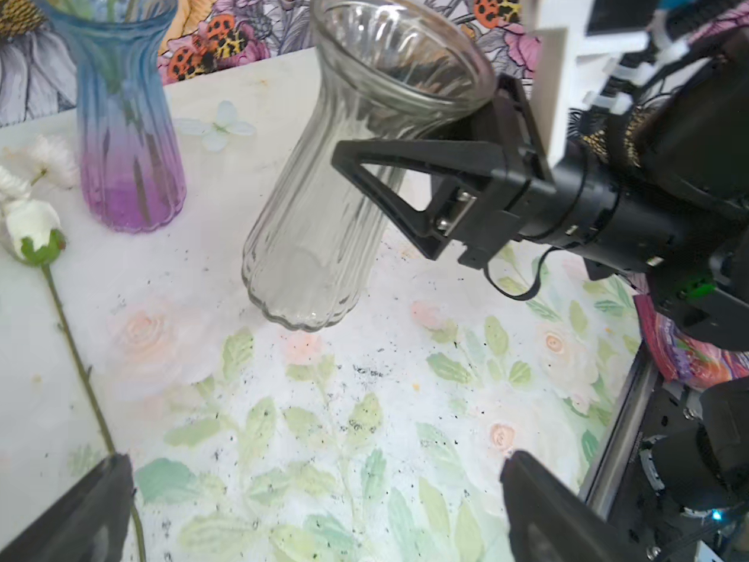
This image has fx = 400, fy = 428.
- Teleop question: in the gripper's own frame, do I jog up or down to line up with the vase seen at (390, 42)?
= up
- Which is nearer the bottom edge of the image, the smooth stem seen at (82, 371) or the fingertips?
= the fingertips
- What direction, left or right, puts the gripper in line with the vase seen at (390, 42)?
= right
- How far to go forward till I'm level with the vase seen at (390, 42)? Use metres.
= 0.204
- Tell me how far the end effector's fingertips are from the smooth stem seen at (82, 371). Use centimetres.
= 32.8
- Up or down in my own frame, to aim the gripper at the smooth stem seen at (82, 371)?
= down
